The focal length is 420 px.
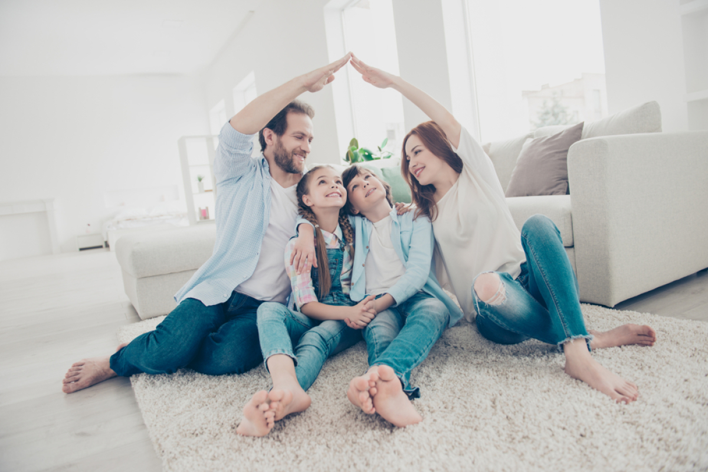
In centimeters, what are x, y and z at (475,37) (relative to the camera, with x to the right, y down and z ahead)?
(90, -147, 313)

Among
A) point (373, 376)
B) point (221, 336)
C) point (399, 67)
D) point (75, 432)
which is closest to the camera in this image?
point (373, 376)

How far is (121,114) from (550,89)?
8.11 meters

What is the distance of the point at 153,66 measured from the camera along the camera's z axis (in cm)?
784

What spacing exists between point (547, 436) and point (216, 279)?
103 centimetres

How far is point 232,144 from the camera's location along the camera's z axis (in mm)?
1326

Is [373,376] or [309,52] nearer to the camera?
[373,376]

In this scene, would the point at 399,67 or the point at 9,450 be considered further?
the point at 399,67

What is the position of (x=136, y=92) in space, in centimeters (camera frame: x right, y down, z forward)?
(-432, -284, 836)

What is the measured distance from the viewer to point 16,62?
6.73m

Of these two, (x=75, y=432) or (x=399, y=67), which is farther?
(x=399, y=67)

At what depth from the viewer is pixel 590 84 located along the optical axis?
2.60 meters

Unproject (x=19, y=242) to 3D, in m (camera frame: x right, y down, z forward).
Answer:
(-6.19, 0.13, 7.78)

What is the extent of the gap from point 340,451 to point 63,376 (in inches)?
49.3

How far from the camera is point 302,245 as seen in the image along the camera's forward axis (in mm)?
1284

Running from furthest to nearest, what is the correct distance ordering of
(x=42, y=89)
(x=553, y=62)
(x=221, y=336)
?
1. (x=42, y=89)
2. (x=553, y=62)
3. (x=221, y=336)

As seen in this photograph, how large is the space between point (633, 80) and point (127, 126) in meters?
8.66

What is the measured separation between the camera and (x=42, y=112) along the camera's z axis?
7.71m

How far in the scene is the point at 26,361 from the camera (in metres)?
1.75

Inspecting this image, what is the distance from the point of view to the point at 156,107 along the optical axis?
855cm

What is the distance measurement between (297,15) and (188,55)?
3.48 m

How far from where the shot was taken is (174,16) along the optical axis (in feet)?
18.4

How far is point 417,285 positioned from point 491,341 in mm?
299
